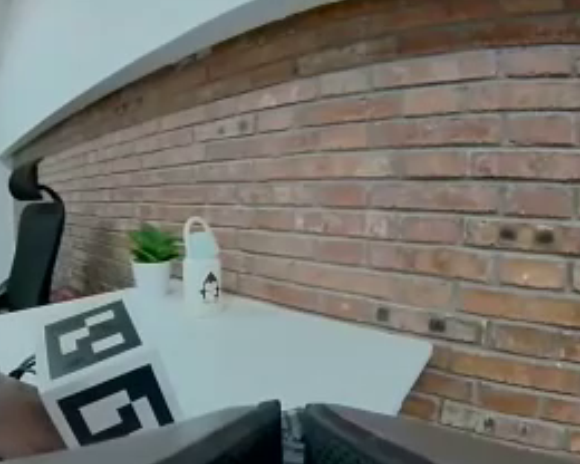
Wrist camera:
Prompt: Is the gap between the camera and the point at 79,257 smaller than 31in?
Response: no

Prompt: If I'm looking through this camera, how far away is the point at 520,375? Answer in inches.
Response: The camera is 20.2in from the point at 520,375.

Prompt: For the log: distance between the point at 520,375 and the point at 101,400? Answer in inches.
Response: Straight line: 25.7in.

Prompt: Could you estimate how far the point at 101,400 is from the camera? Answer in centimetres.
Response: About 14.5cm from the camera.

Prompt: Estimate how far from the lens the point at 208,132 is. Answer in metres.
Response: I'd estimate 0.957m.

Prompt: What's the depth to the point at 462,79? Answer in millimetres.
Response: 549mm.

